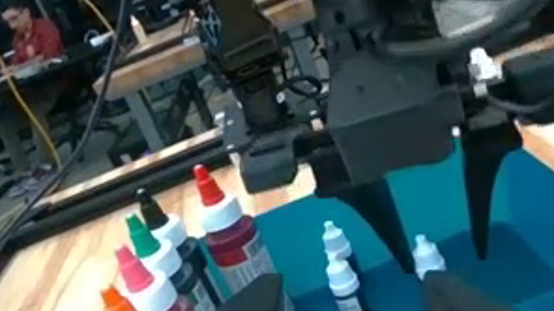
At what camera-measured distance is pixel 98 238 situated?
690 millimetres

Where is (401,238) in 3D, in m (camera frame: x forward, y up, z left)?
(0.344, -0.048, -0.072)

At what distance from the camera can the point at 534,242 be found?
1.255 feet

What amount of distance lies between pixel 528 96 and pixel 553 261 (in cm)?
12.7

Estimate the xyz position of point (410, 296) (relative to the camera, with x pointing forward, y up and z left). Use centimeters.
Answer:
(38.5, -9.2, -8.7)

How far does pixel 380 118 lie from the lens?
0.242m

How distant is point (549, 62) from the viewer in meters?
0.283

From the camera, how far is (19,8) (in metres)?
3.583

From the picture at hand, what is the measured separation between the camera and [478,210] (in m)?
0.327

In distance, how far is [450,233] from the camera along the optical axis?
0.429 metres

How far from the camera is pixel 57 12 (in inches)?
142.14

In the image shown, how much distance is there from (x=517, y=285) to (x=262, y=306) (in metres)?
0.306

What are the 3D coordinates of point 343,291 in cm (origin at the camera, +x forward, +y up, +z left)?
(37.2, -8.5, -4.2)

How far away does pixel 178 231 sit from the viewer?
384 mm

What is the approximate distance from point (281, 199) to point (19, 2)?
343.4cm
